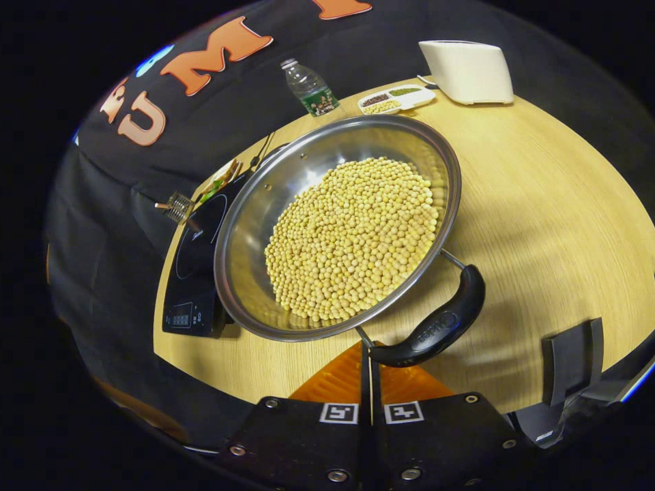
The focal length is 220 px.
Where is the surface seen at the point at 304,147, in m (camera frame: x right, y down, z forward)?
(-0.031, -0.136, 0.252)

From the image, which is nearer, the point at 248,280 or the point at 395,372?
the point at 395,372

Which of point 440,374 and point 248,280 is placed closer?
point 440,374

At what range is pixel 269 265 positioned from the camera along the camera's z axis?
0.24 m

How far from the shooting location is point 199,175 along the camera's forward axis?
0.79 meters

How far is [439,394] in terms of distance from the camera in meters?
0.07

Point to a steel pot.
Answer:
(253, 225)

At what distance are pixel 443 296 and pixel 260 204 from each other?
0.769 ft

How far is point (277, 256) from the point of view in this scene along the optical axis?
245 mm

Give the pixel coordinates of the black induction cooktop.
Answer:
(195, 266)

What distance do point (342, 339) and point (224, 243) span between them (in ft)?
0.56

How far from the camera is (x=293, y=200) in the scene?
27.7cm

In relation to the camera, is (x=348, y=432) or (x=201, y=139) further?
(x=201, y=139)

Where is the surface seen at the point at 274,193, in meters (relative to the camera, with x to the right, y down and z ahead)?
(-0.068, -0.076, 0.276)

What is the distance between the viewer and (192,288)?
11.80 inches

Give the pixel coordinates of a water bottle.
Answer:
[310,87]

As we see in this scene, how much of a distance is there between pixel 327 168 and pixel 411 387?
0.854 feet

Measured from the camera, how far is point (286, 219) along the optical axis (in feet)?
0.87

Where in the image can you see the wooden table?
[540,225]

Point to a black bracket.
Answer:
(570, 361)

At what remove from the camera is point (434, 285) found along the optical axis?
0.16m

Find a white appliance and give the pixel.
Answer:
(468,70)

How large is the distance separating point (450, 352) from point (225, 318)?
0.26 metres
